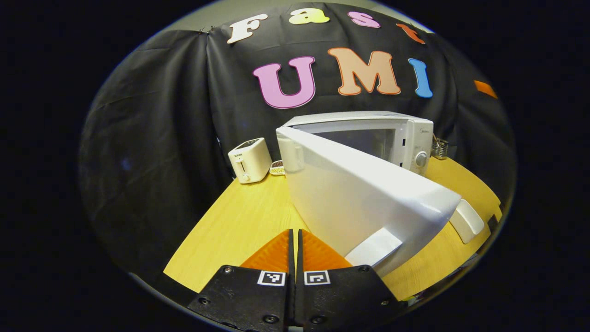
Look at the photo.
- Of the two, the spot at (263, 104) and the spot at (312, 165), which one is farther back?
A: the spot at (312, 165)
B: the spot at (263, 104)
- B
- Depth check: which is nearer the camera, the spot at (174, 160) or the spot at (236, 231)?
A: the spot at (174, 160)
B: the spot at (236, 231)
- B
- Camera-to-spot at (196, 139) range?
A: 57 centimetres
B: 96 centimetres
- A
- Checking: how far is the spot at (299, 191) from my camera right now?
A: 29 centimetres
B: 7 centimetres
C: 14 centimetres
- A
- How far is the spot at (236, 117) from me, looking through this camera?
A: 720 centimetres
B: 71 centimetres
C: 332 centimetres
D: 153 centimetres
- B
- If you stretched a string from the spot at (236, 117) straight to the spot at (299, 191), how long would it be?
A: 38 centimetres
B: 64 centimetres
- B
